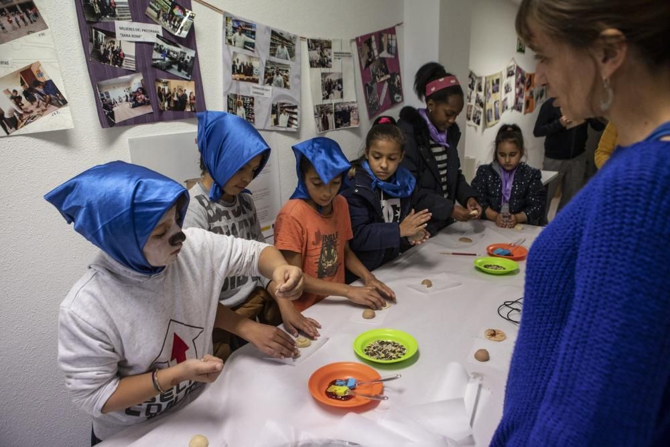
<question>So how far away from us is the white sweater with print in this picture (metres)? Number only.</question>
<answer>0.99</answer>
<question>Report the longest visible dimension of the small green bowl at column 386, row 337. [metres] Number only.</question>
<answer>0.16</answer>
<question>Give the depth of the child leaning over table at column 238, row 220 relative to the camera. [metres] Number only.</question>
<answer>1.53</answer>
